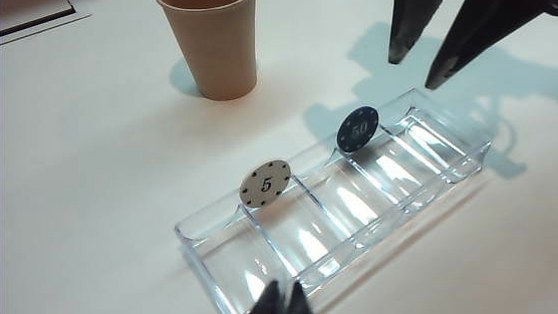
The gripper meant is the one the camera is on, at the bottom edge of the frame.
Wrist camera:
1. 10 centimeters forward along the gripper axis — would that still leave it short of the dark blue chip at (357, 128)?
yes
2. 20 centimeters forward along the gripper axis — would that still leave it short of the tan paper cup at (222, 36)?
yes
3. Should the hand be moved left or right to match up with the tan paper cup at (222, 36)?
The answer is left.
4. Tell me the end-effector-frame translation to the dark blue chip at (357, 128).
The gripper should go 2.9 centimeters to the right, 8.8 centimeters down and 22.0 centimeters forward.
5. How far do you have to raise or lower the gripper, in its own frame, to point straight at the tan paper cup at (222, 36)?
The up/down offset of the tan paper cup at (222, 36) from the tool axis, in the tool frame, is 3.4 centimeters down.
